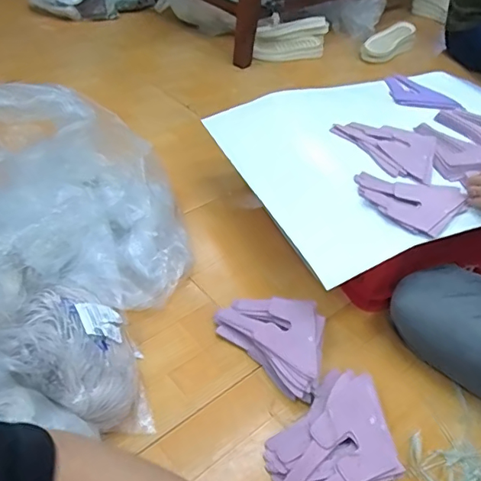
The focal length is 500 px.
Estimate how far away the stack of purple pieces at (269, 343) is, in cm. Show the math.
Edge pixels: (214, 320), (325, 320)
Physical size ≈ 19.5 cm
Apparent size = 325 - 214 = 111 px
Depth = focal length · physical size / apparent size = 500 · 19.5 / 111 = 87.8 cm
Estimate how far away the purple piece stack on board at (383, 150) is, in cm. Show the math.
Edge pixels: (330, 130), (434, 154)
Physical size ≈ 22.0 cm
Apparent size = √((434 - 330)² + (154 - 130)²) = 107 px
Depth = focal length · physical size / apparent size = 500 · 22.0 / 107 = 102.8 cm
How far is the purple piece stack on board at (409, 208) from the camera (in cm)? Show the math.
Edge pixels: (358, 191), (465, 208)
Physical size ≈ 19.4 cm
Apparent size = √((465 - 358)² + (208 - 191)²) = 108 px
Depth = focal length · physical size / apparent size = 500 · 19.4 / 108 = 89.8 cm
